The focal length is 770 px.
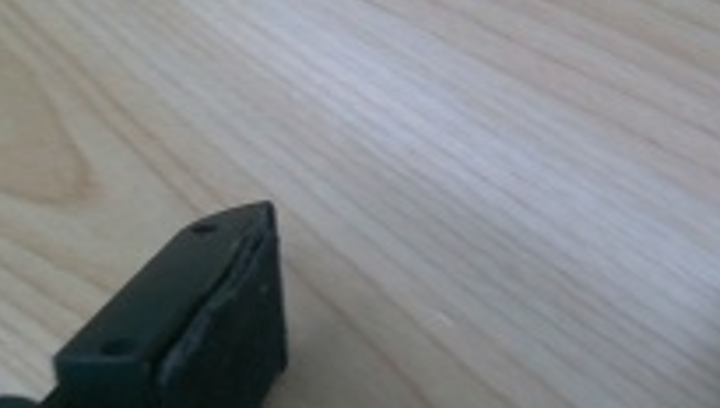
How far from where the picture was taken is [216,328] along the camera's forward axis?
2.90 inches

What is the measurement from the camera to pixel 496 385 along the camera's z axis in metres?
0.105

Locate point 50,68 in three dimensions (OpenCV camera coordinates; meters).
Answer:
(-0.051, -0.023, 0.138)

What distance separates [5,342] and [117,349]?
0.195 feet

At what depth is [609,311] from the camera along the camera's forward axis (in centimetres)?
10.7

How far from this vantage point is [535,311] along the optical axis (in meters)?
0.109

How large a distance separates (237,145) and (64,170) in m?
0.027

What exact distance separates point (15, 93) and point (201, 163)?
1.40 inches

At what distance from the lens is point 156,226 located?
122mm

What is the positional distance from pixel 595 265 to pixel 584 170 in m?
0.016

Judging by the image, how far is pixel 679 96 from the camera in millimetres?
121

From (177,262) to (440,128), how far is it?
0.187 ft

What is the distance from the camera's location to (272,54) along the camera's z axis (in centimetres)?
13.5

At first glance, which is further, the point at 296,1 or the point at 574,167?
the point at 296,1

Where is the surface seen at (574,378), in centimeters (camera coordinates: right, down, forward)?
(3.0, 2.4, 10.4)

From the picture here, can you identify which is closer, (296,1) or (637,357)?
(637,357)

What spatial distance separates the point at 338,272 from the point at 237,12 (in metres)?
0.054

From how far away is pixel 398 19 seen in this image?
0.443ft

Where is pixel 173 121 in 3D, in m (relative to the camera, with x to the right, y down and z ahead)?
(-0.030, -0.014, 0.131)

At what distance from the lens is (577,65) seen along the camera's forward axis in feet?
0.415

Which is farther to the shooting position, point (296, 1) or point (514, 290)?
point (296, 1)
